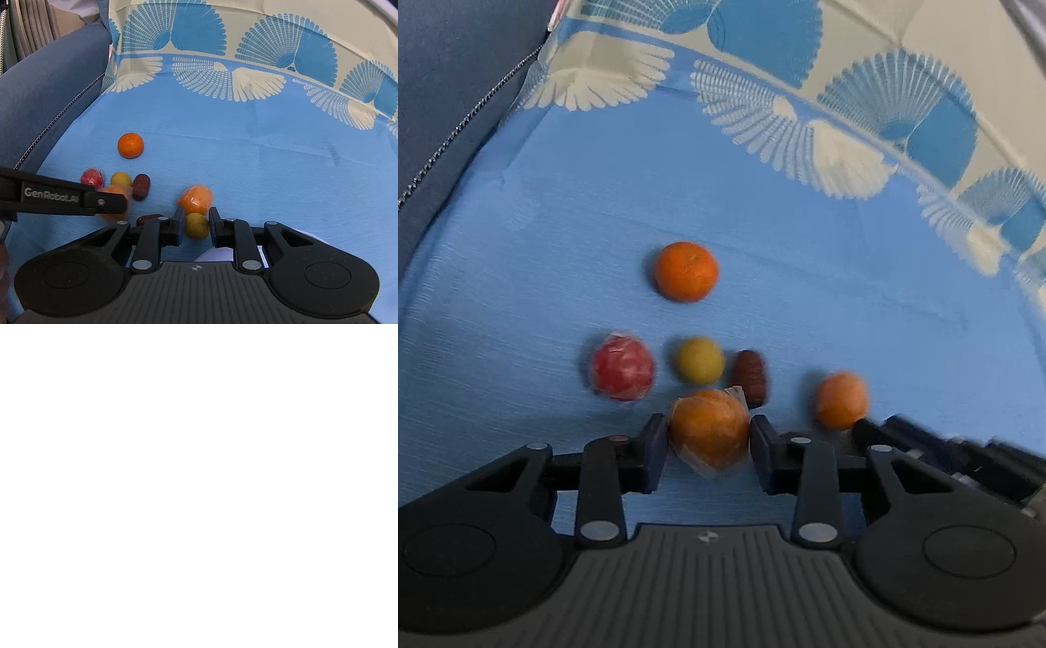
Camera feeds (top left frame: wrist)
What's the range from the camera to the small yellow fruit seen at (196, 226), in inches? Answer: 5.3 in
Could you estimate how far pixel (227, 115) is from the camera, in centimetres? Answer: 30.4 cm
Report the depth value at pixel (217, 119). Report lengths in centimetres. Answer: 29.8 cm
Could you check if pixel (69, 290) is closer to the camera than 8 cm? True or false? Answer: true
